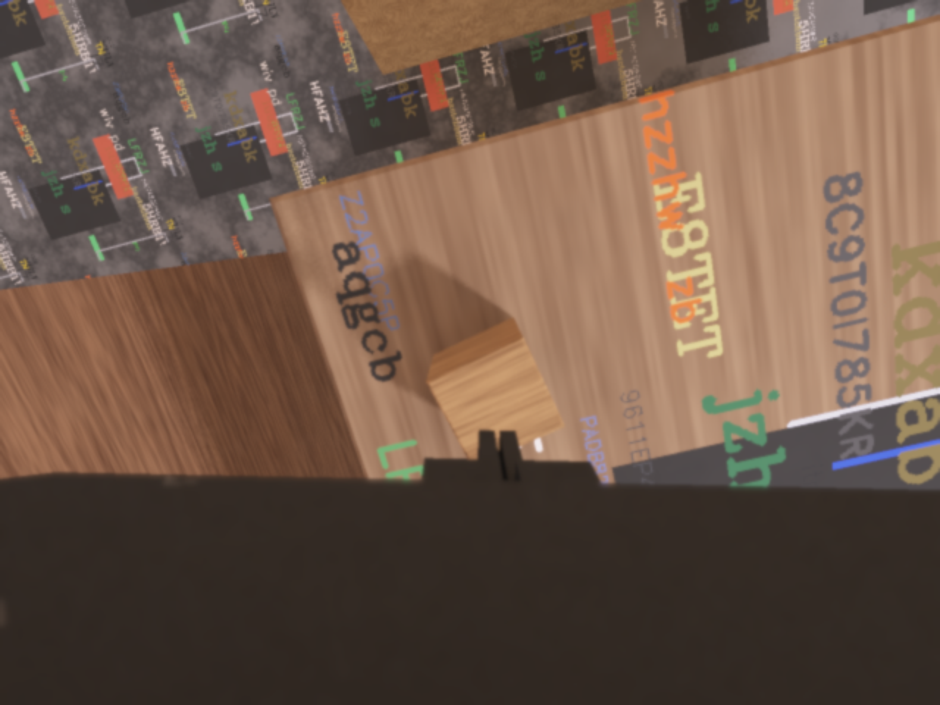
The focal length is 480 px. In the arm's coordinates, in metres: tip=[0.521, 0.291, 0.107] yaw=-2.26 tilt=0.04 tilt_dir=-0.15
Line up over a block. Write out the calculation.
Block: at (492, 388)
Going straight down, the gripper lands at: (492, 414)
Gap right in the image ≈ -0.001 m
Gap up in the image ≈ 0.007 m
Image right, in the arm's axes = (cos(yaw), sin(yaw)) = (cos(-2.26), sin(-2.26)) = (-0.636, -0.772)
Image up, in the arm's axes = (-sin(yaw), cos(yaw)) = (0.772, -0.636)
Move = gap right × image right + gap up × image up = -0.001 × (-0.636, -0.772) + 0.007 × (0.772, -0.636) = (0.006, -0.004) m
Target = tip + move = (0.521, 0.291) + (0.006, -0.004) = (0.527, 0.287) m
Length of the move = √(0.006² + (-0.004)²) = 0.007 m
Lined up before the move (within 0.02 m)? 0.007 < 0.02, so yes
